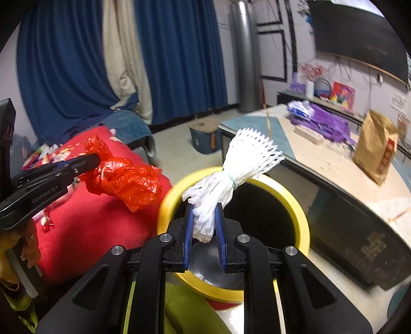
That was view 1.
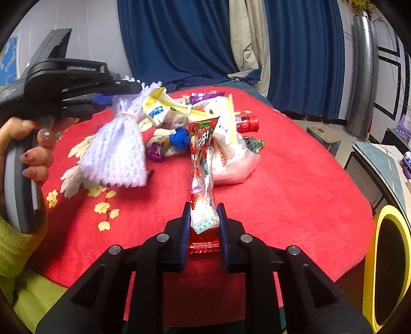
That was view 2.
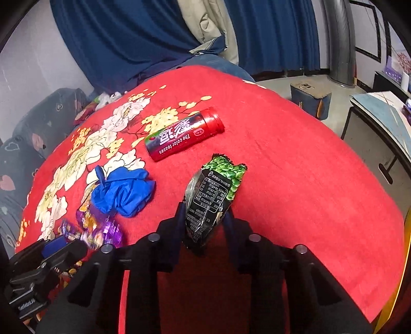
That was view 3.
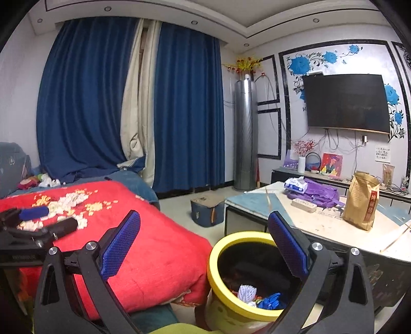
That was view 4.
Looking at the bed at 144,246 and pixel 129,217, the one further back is the bed at 144,246.
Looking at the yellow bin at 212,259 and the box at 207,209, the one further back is the box.
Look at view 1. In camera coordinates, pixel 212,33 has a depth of 1523mm.
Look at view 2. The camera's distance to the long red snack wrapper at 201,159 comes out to 123mm.
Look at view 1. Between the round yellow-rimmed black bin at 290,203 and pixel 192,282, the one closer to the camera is pixel 192,282.
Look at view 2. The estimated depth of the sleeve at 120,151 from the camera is 126mm.
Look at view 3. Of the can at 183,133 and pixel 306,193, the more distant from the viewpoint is the can at 183,133.
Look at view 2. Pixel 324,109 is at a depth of 1533mm.
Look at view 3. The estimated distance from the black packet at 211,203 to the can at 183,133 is 94mm.
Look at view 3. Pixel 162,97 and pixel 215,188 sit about 282mm from each other.
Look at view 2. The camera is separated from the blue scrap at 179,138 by 239mm.
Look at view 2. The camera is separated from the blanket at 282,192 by 163mm.
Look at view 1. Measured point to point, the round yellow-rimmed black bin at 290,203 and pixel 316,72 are 1831mm apart.
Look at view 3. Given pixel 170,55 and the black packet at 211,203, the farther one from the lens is pixel 170,55.
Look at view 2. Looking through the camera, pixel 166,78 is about 1353mm away.
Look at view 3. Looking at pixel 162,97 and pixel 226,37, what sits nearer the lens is pixel 162,97.
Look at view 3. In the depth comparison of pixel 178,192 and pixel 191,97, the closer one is pixel 178,192.
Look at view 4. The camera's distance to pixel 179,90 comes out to 1954mm.
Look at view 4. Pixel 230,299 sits 188mm from the camera.
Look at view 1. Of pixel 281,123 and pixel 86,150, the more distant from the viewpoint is pixel 281,123.
